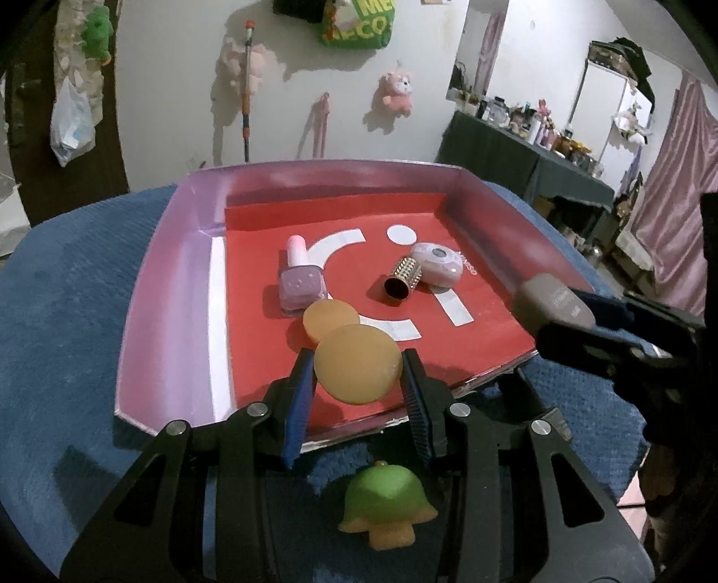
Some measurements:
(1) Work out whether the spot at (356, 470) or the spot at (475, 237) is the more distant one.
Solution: The spot at (475, 237) is more distant.
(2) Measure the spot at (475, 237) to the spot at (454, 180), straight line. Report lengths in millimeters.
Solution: About 76mm.
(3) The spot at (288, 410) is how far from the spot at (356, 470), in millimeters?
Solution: I get 86mm.
